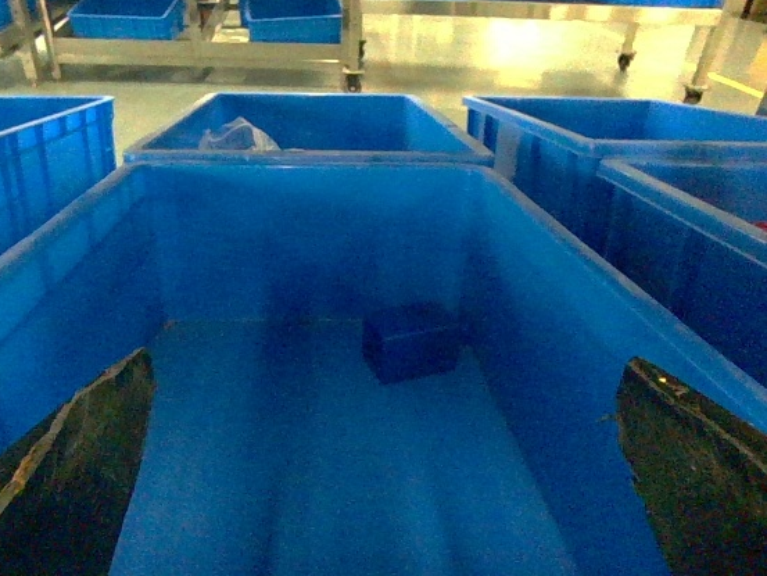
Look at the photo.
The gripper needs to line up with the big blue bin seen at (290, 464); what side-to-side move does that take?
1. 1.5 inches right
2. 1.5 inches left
2.
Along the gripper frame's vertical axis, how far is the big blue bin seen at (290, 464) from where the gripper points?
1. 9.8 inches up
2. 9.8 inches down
2.
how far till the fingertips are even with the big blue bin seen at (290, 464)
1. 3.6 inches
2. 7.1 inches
2.
